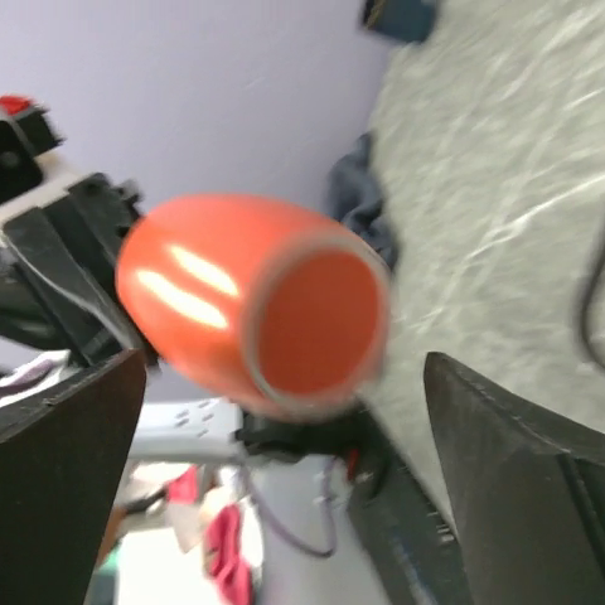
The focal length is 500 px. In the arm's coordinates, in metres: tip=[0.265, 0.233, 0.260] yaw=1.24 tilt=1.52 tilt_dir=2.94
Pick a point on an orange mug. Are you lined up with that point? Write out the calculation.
Orange mug: at (252, 290)
Going straight down, the gripper lands at: (281, 361)
Gap right in the image ≈ 0.017 m (measured in the arm's xy plane; from this camera angle, the point appears left of the landing spot)
Gap up in the image ≈ 0.011 m
Image right, in the arm's axes = (cos(yaw), sin(yaw)) = (cos(1.24), sin(1.24)) = (0.325, 0.946)
Image up, in the arm's axes = (-sin(yaw), cos(yaw)) = (-0.946, 0.325)
Move = gap right · image right + gap up · image up = 0.017 · (0.325, 0.946) + 0.011 · (-0.946, 0.325) = (-0.005, 0.020) m
Target = tip + move = (0.265, 0.233) + (-0.005, 0.020) = (0.260, 0.253) m
Length of the move = √((-0.005)² + 0.020²) = 0.021 m
Lined up (within 0.02 m)? 0.021 ≥ 0.02, so no
